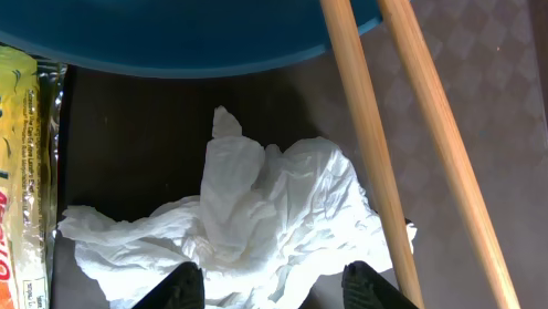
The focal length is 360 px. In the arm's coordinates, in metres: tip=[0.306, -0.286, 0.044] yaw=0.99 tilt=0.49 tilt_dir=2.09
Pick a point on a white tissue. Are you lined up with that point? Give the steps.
White tissue: pixel (278, 225)
Where the gripper would land: (254, 260)
Offset right in the image ≈ 0.007 m
Offset up in the image ≈ 0.011 m
Image right, in the arm's axes = (cos(yaw), sin(yaw)) = (cos(0.99), sin(0.99)) = (0.549, 0.836)
Image up, in the arm's axes = (-sin(yaw), cos(yaw)) = (-0.836, 0.549)
Move = offset right × image right + offset up × image up = 0.007 × (0.549, 0.836) + 0.011 × (-0.836, 0.549) = (-0.005, 0.012) m
Goal = tip + move = (0.306, -0.286) + (-0.005, 0.012) = (0.301, -0.274) m
Length of the move = √((-0.005)² + 0.012²) = 0.013 m
Lined up (within 0.02 m)? 0.013 < 0.02, so yes
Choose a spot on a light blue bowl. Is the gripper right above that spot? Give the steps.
Light blue bowl: pixel (146, 14)
Where the gripper would land: (254, 260)
Offset right in the image ≈ -0.034 m
Offset up in the image ≈ 0.082 m
Image right, in the arm's axes = (cos(yaw), sin(yaw)) = (cos(0.99), sin(0.99)) = (0.549, 0.836)
Image up, in the arm's axes = (-sin(yaw), cos(yaw)) = (-0.836, 0.549)
Move = offset right × image right + offset up × image up = -0.034 × (0.549, 0.836) + 0.082 × (-0.836, 0.549) = (-0.087, 0.017) m
Goal = tip + move = (0.306, -0.286) + (-0.087, 0.017) = (0.219, -0.269) m
Length of the move = √((-0.087)² + 0.017²) = 0.089 m
Lined up (within 0.02 m)? 0.089 ≥ 0.02, so no
